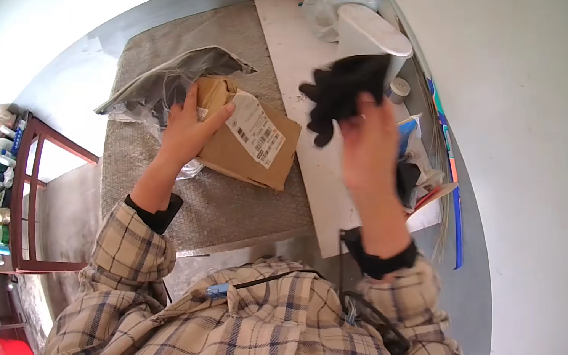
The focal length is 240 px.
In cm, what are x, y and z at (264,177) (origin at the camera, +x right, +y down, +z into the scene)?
(-3.6, 0.0, 44.1)

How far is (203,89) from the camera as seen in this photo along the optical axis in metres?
0.367

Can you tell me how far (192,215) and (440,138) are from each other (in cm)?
61.7

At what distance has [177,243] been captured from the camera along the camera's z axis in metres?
0.501

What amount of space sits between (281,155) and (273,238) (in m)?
0.185

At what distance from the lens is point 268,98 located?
607mm

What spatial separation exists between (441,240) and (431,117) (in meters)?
0.318

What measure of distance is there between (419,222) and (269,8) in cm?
87.7

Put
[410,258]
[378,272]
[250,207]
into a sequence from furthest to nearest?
[250,207] > [378,272] > [410,258]

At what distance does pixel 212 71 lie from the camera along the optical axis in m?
0.392

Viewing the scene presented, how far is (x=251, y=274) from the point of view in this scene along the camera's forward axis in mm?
296

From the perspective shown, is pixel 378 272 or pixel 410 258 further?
pixel 378 272

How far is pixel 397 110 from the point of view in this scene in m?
0.578

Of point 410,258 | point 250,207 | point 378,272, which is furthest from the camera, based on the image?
point 250,207

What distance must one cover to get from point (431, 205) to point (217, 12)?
104.4 centimetres

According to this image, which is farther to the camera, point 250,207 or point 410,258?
point 250,207

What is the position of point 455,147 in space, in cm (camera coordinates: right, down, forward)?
(39.0, -7.6, 43.1)

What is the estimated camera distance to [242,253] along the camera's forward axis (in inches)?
50.85

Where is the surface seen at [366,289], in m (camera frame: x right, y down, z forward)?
(0.108, 0.144, 0.267)

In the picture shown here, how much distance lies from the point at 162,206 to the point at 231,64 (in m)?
0.284

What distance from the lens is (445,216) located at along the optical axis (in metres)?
0.487

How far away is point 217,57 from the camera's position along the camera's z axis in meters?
0.373
